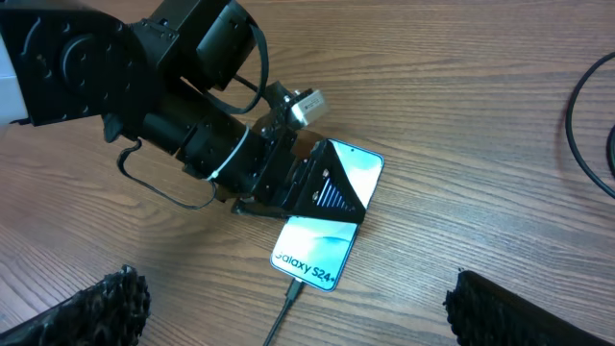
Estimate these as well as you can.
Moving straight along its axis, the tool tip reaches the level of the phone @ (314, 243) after 20.8 cm.
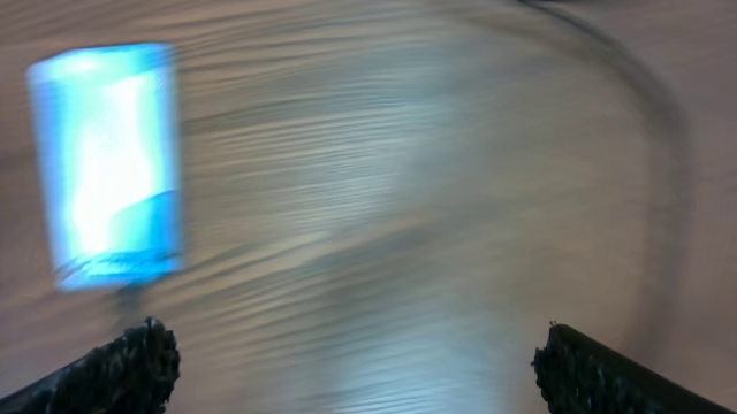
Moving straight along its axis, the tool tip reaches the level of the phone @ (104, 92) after 19.0 cm.
